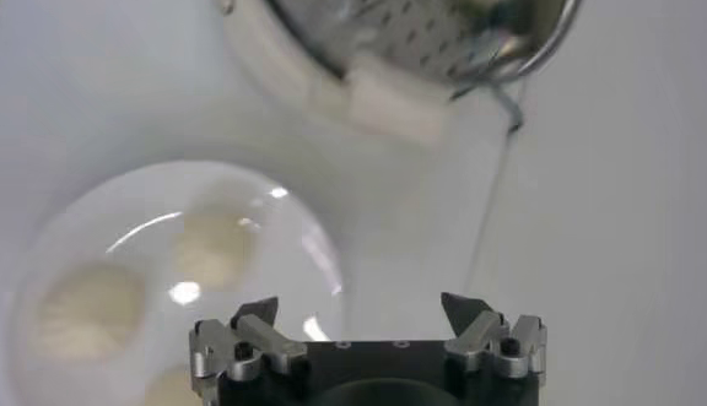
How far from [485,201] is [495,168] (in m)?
0.053

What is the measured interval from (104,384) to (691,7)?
2.755ft

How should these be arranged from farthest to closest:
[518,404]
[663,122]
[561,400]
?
[663,122] → [561,400] → [518,404]

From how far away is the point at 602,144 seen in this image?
1.772 feet

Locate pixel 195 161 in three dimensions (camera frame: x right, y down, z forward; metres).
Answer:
(-0.159, -0.042, 0.404)

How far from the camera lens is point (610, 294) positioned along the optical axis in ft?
1.667

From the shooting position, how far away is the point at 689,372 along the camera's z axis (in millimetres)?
543

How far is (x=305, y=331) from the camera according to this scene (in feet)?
1.516

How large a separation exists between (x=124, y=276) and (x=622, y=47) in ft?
2.187

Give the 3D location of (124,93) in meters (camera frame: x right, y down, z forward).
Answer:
(-0.219, -0.105, 0.382)

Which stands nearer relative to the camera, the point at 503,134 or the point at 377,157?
the point at 377,157

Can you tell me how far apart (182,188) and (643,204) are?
56.4 centimetres

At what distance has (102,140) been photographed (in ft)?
1.227

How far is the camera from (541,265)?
514mm

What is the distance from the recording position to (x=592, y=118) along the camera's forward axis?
1.789ft

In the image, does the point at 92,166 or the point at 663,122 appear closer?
the point at 92,166

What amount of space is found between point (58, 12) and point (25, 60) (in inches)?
2.06

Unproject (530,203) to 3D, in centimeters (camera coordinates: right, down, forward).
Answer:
(23.9, 0.0, 54.9)

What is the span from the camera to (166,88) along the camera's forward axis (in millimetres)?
399

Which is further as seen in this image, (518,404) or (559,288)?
(559,288)

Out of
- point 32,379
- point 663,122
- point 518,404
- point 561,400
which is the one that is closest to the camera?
point 518,404

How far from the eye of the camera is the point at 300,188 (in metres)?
0.467

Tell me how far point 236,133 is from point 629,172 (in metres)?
0.497
